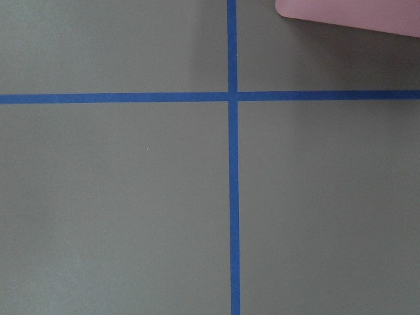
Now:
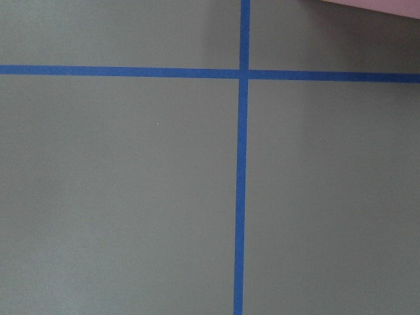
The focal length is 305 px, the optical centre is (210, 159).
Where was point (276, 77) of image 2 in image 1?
[266, 99]
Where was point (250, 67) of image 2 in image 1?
[239, 90]
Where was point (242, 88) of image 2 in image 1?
[232, 110]
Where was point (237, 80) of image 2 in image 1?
[226, 102]
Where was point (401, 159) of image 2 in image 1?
[397, 177]
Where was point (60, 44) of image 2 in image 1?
[46, 72]
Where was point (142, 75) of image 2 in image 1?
[130, 101]
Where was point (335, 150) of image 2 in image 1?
[329, 170]
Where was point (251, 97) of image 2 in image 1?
[242, 119]
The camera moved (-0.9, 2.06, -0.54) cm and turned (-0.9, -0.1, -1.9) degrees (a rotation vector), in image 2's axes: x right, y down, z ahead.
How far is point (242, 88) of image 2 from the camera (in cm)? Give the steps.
Match in image 1: (232, 110)
Lens distortion: small
Corrected for the turn = (232, 110) rotated by (0.9, 0.1, 1.9) degrees = (234, 106)
Parallax in y = 106 - 88 = 18 px
Pixels from centre = 106 - 159 = -53 px
Depth = (focal length * move down - pixels from centre * move ahead) / parallax = (305 * 2.06 - (-53) * (-0.54)) / 18 = (628.3 - 28.62) / 18 = 599.68 / 18 = 33.3 cm
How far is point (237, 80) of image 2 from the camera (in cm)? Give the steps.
Match in image 1: (226, 102)
Lens distortion: small
Corrected for the turn = (226, 102) rotated by (0.9, 0.1, 1.9) degrees = (229, 98)
Parallax in y = 98 - 80 = 18 px
Pixels from centre = 98 - 159 = -61 px
Depth = (focal length * move down - pixels from centre * move ahead) / parallax = (305 * 2.06 - (-61) * (-0.54)) / 18 = (628.3 - 32.94) / 18 = 595.36 / 18 = 33.1 cm
